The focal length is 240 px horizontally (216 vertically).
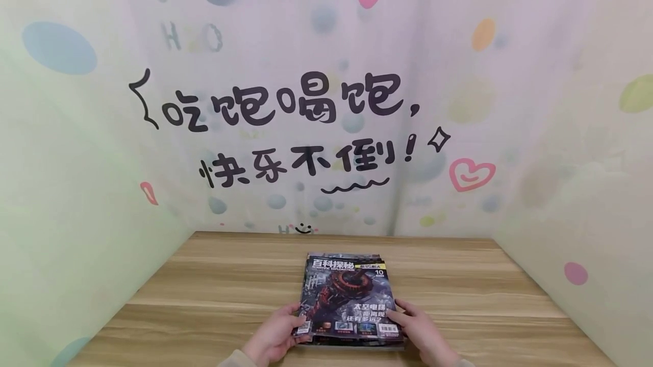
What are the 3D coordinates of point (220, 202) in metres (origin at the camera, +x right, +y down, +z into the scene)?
(-0.332, 0.067, 0.757)

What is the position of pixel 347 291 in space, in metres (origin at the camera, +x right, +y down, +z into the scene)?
(0.047, 0.280, 0.573)

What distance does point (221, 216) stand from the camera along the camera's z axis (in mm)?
790

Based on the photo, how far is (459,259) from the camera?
28.17 inches

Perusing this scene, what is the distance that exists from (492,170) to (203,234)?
0.94m

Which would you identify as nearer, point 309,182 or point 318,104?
point 318,104

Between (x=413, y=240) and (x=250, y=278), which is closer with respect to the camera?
(x=250, y=278)

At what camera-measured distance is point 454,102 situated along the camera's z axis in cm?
62.6

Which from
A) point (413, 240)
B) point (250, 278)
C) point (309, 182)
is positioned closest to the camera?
point (250, 278)

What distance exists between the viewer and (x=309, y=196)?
755mm

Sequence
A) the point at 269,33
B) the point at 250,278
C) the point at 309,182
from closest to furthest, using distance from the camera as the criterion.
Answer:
the point at 269,33
the point at 250,278
the point at 309,182

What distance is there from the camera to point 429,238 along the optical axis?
2.686 ft

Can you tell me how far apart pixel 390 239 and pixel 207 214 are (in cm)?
60.3

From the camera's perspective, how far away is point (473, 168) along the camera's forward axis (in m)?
0.71

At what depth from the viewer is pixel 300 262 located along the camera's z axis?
0.69m

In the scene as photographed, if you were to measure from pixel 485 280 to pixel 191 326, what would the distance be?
705 mm

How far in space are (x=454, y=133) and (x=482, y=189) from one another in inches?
8.42

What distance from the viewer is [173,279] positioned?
0.63m

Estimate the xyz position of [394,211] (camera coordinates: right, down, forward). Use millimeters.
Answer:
(213, 99, 775)

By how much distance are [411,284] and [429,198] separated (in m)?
0.29

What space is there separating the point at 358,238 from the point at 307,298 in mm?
315

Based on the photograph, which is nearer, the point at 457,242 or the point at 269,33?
the point at 269,33

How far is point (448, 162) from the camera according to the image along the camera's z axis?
706 millimetres
